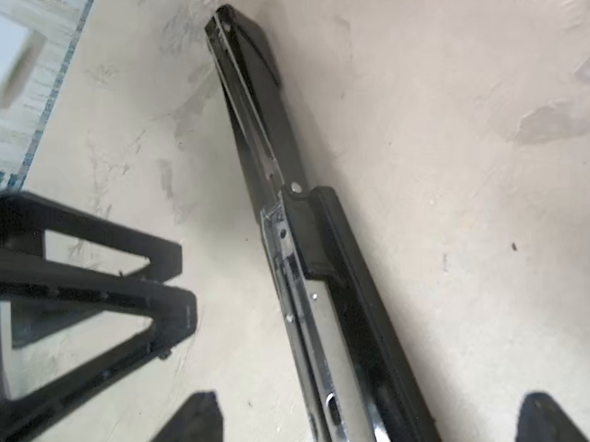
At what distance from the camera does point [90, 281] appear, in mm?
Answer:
174mm.
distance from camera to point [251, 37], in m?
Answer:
0.279m.
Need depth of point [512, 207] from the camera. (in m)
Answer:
0.165m.
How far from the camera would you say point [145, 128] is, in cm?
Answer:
40.7cm.
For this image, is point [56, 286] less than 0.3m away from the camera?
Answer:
Yes.
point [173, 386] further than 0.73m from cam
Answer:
No.
